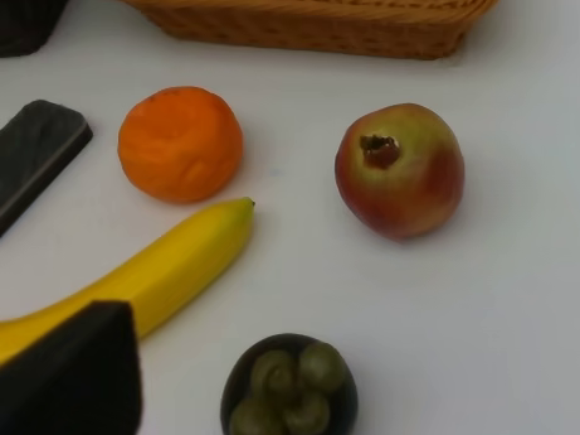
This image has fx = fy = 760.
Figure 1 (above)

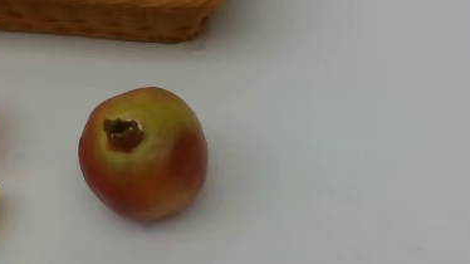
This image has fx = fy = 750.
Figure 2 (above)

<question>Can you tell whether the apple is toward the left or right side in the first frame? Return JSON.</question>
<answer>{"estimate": "right"}</answer>
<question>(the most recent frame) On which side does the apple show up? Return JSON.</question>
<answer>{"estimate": "left"}</answer>
